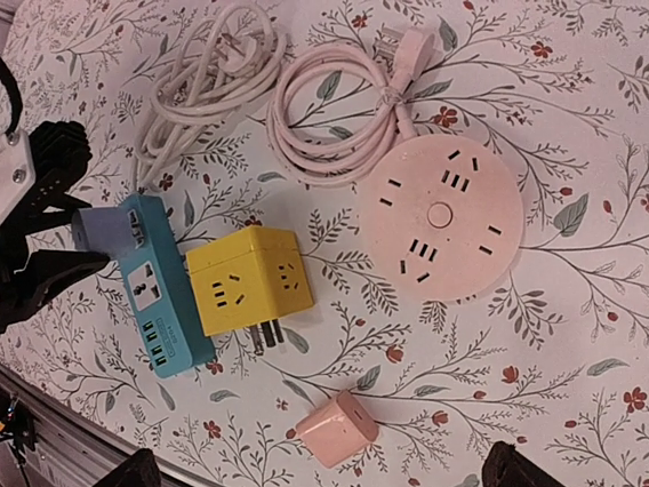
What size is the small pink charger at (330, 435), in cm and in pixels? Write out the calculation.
Actual size ≈ 4.9 cm
Endpoints: (311, 452), (365, 408)
Size in the image = sqrt((365 - 311)^2 + (452 - 408)^2) = 70 px
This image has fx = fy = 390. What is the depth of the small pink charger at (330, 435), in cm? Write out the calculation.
Distance from the camera = focal length * actual size / size in the image = 390 * 4.9 / 70 = 27.3 cm
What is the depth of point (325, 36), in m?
0.271
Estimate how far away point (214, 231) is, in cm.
31.3
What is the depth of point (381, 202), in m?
0.232
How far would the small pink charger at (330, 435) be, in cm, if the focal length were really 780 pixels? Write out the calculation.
Distance from the camera = focal length * actual size / size in the image = 780 * 4.9 / 70 = 54.6 cm
